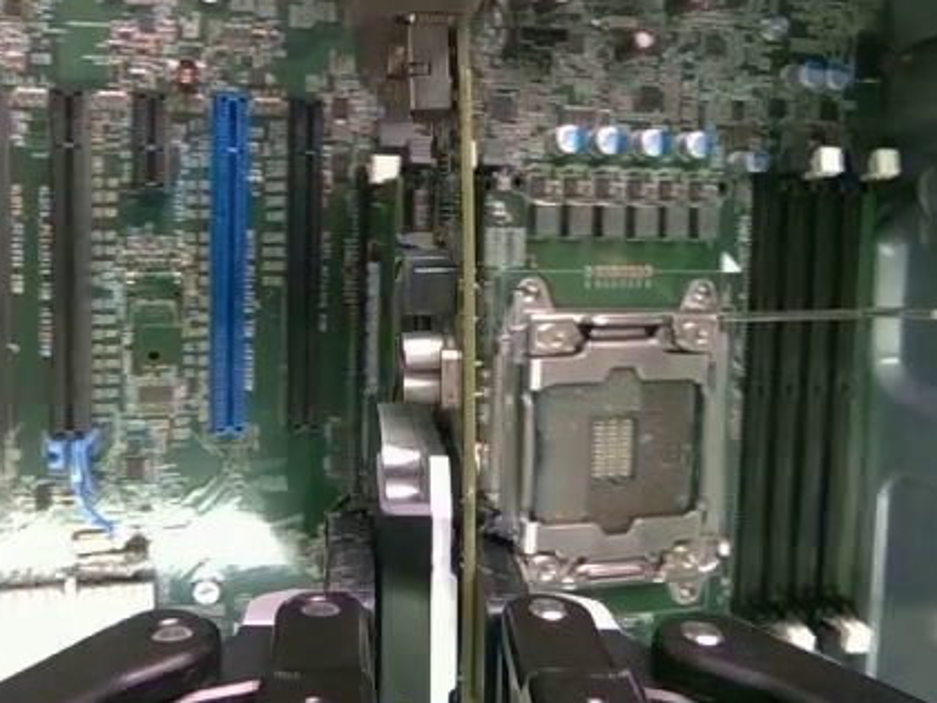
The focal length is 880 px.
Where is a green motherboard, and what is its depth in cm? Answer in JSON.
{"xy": [110, 16], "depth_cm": 23.0}
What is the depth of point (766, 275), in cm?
27.2
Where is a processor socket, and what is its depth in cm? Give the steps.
Pixel: (612, 440)
Edges: (604, 582), (608, 312)
Size in pixels = sqrt((608 - 604)^2 + (582 - 312)^2) = 270 px
Physical size ≈ 8.3 cm
Distance from the camera = focal length * physical size / size in pixels = 880 * 8.3 / 270 = 27.1 cm
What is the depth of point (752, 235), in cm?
27.1
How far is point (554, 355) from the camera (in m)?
0.258
